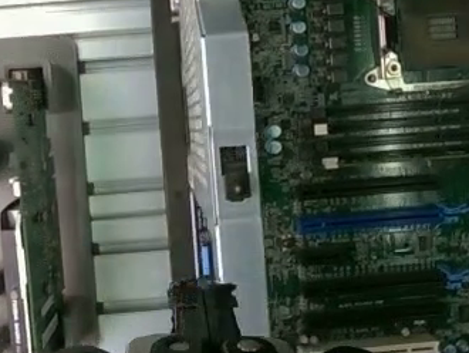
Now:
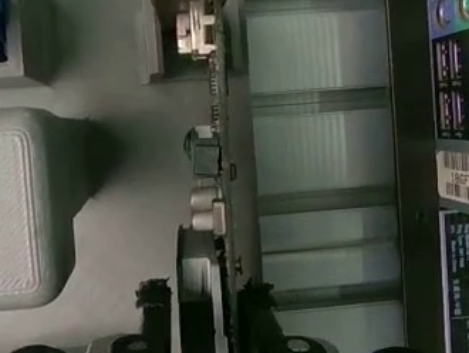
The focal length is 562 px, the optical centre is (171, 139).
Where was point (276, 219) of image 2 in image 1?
[99, 198]
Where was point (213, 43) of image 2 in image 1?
[16, 101]
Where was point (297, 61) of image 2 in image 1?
[111, 101]
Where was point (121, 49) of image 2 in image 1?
[2, 94]
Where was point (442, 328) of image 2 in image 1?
[194, 263]
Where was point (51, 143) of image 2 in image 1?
out of view
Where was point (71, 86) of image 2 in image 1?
out of view
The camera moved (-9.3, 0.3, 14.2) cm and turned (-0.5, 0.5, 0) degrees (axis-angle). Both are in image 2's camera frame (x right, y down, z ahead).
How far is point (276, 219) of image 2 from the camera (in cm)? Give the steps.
Same point in image 1: (99, 198)
Lens distortion: small
Corrected for the turn = (99, 198) rotated by (0.5, -0.5, 0) degrees = (94, 193)
Parallax in x = 94 - 276 = -182 px
Pixels from centre = 94 - 171 = -77 px
Depth = (focal length × move right - pixels from centre × move ahead) / parallax = (562 × (-9.3) - (-77) × 14.2) / (-182) = (-5226.6 - (-1093.4)) / (-182) = -4133.2 / (-182) = 22.7 cm
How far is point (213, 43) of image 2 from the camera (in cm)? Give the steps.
Same point in image 1: (16, 101)
Lens distortion: small
Corrected for the turn = (16, 101) rotated by (0.5, -0.5, 0) degrees = (11, 96)
Parallax in x = 11 - 213 = -202 px
Pixels from centre = 11 - 171 = -160 px
Depth = (focal length × move right - pixels from centre × move ahead) / parallax = (562 × (-9.3) - (-160) × 14.2) / (-202) = (-5226.6 - (-2272)) / (-202) = -2954.6 / (-202) = 14.6 cm
